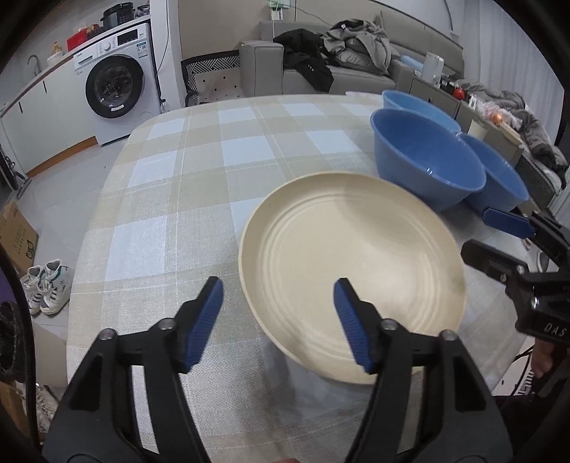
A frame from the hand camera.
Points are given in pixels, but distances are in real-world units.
dist the spot at (209, 221) to the spot at (429, 149)	15 inches.
the spot at (209, 221) or the spot at (411, 335) farther away	The spot at (209, 221).
Euclidean distance the spot at (99, 295) to the spot at (309, 278)	10 inches.
range to the spot at (429, 149)	12 inches.
estimated depth of the spot at (400, 74)	60 inches.
sensor-to-spot at (309, 278) distance	8 inches.
camera depth of the spot at (273, 194)	9 inches.
